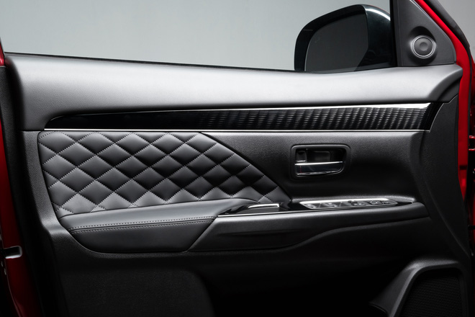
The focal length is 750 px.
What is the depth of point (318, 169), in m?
1.54
